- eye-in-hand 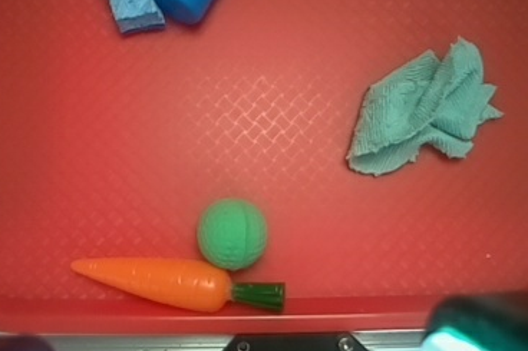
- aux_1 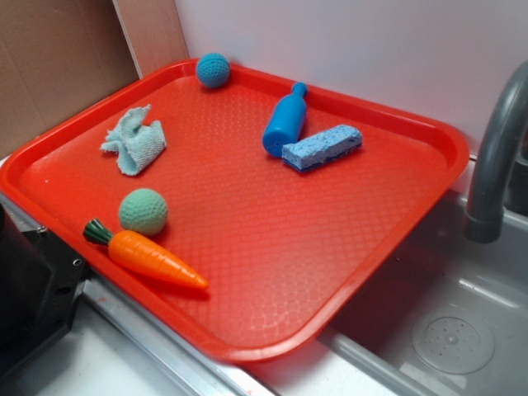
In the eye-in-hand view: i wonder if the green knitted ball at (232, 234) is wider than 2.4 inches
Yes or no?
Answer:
no
